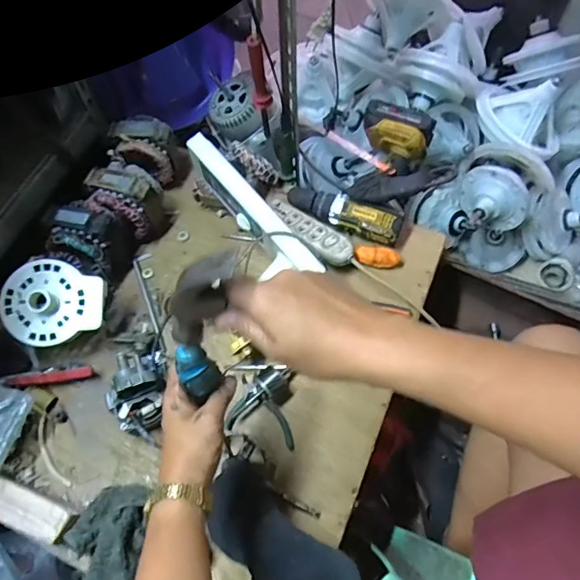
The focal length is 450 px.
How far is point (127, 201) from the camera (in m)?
0.70
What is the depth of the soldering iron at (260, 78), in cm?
66.7
